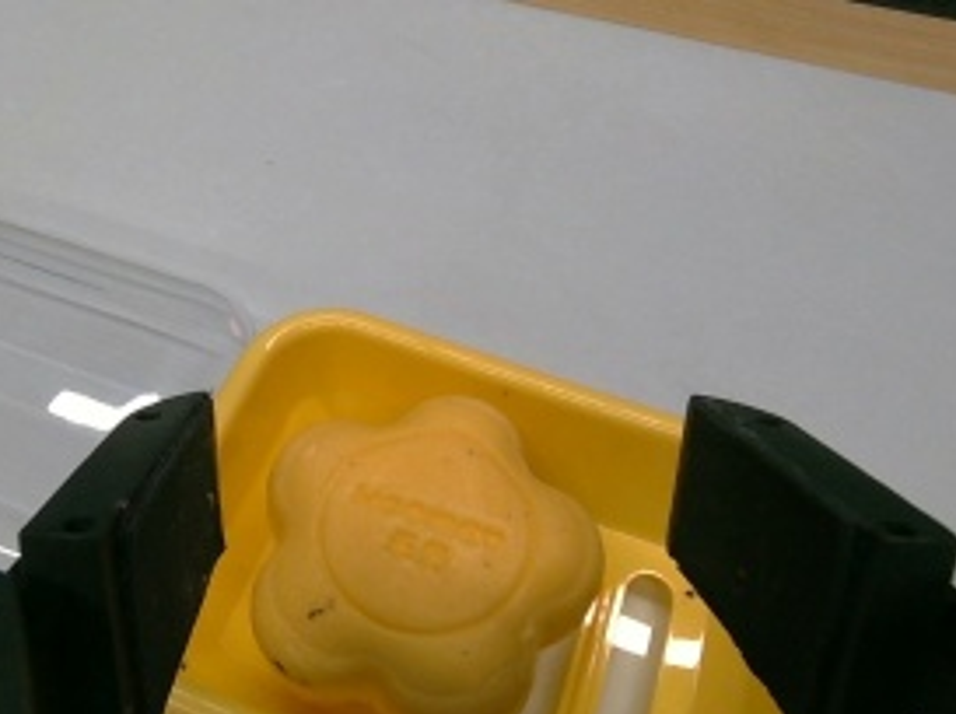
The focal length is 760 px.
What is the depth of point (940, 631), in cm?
6.9
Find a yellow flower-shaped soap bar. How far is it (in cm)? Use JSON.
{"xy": [428, 575], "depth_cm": 12.8}
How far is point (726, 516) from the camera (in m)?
0.090
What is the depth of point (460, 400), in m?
0.151
